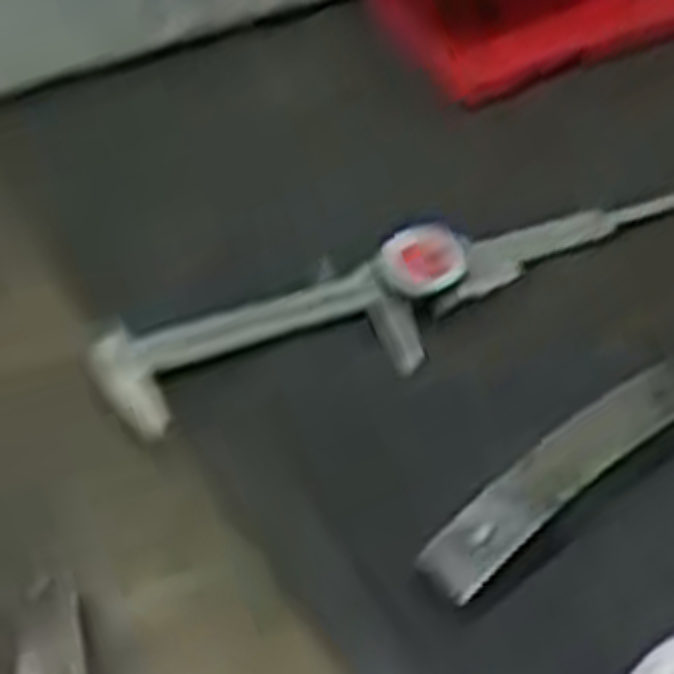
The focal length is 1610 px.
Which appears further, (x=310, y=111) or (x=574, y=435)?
(x=310, y=111)

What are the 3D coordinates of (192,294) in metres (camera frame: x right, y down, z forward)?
(-0.060, -0.017, 0.688)

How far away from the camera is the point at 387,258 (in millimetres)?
703

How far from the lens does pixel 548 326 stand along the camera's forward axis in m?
0.689

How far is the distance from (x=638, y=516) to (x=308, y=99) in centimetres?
38.0

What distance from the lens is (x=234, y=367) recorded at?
67.5 centimetres

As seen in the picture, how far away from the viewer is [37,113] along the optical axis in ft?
2.657

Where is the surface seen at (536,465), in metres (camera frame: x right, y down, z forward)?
(0.073, 0.047, 0.587)

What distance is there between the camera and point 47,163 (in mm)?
833

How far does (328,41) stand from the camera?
89.2 cm

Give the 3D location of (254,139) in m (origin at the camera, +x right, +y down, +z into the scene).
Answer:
(-0.045, -0.109, 0.923)

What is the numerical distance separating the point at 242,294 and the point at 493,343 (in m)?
0.108

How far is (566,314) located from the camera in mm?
692

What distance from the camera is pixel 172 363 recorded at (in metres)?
0.668

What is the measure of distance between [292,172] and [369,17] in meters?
0.121

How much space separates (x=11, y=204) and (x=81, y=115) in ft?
0.190

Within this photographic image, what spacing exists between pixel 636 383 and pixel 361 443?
112 mm

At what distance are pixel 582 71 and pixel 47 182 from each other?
27.8 cm

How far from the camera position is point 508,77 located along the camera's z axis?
2.702 ft
